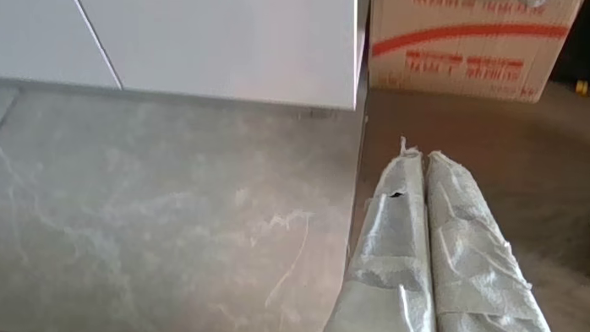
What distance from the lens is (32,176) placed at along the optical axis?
94.9 centimetres

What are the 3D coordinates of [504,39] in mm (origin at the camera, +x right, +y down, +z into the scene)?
(334, -203, 832)

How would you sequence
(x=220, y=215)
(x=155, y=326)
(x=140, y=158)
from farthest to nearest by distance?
(x=140, y=158) > (x=220, y=215) > (x=155, y=326)

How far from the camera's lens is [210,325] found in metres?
0.765

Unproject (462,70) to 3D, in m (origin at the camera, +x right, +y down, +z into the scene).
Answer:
(0.290, -0.164, 0.906)

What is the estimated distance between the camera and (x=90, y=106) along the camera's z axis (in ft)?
3.372

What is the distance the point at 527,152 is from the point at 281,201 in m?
0.425

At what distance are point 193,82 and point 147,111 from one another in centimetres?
20.0

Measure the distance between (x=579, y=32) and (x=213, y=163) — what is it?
65.3 centimetres

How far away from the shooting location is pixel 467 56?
2.883ft

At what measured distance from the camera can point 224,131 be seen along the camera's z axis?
969 millimetres

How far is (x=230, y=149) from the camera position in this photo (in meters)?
0.944

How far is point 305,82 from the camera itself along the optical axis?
2.608 ft

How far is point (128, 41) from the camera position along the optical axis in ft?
2.627

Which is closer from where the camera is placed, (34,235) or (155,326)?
(155,326)

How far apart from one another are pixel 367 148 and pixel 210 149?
26.5 centimetres

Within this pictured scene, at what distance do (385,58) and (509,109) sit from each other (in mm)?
245

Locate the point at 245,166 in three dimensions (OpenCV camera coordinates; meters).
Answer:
(-0.077, 0.001, 0.922)

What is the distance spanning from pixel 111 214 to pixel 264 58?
1.152ft

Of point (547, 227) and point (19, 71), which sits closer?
point (547, 227)

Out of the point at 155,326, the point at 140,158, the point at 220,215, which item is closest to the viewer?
the point at 155,326

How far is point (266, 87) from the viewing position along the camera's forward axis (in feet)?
2.688

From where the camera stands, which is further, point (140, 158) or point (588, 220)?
point (140, 158)
